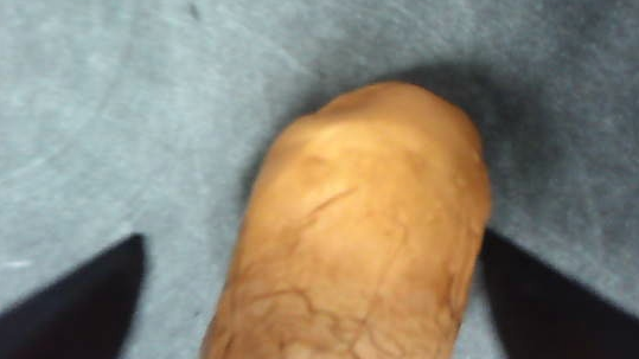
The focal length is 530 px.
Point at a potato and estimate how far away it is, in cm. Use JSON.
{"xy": [342, 305], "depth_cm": 10.0}
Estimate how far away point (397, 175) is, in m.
0.10
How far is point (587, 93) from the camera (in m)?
0.13
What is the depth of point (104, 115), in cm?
15.9
